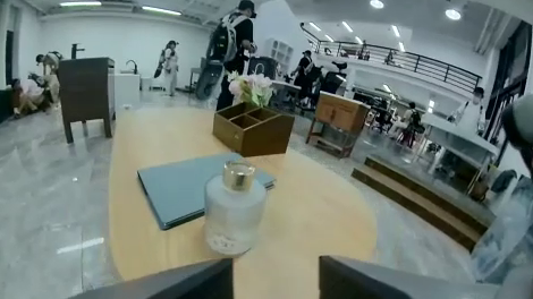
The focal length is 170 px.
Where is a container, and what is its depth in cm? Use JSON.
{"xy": [233, 213], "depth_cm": 15.6}
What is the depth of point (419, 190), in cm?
144.9
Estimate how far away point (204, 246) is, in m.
0.18
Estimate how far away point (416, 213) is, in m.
1.27
